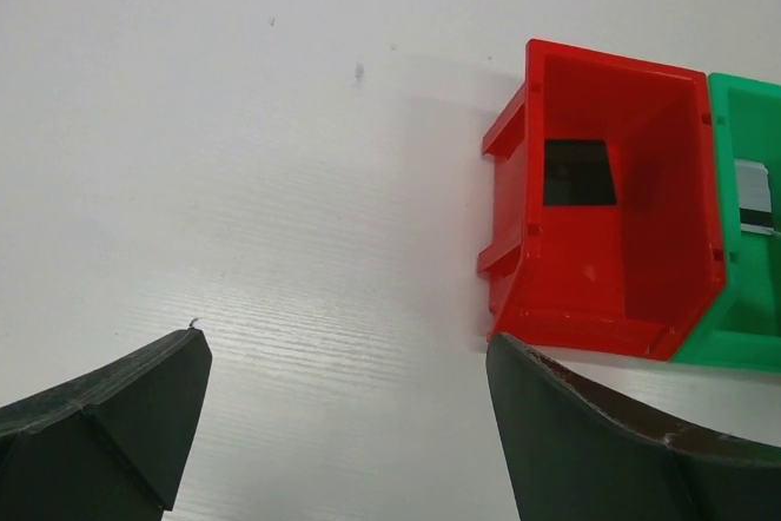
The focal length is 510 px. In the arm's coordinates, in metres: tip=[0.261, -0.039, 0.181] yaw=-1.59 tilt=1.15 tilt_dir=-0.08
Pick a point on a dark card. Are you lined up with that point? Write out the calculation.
Dark card: pixel (577, 172)
Where the gripper would land, going straight down: (318, 382)
Error right in the image: about 0.188 m
Error up in the image: about 0.156 m
Image right, in the arm's axes = (cos(yaw), sin(yaw)) = (cos(-1.59), sin(-1.59)) = (-0.019, -1.000)
Image up, in the arm's axes = (-sin(yaw), cos(yaw)) = (1.000, -0.019)
Move = error right * image right + error up * image up = 0.188 * (-0.019, -1.000) + 0.156 * (1.000, -0.019) = (0.152, -0.191) m
New position = tip + move = (0.261, -0.039) + (0.152, -0.191) = (0.413, -0.230) m
Distance to move = sqrt(0.152^2 + (-0.191)^2) = 0.244 m
Lined up (within 0.02 m)? 0.244 >= 0.02, so no
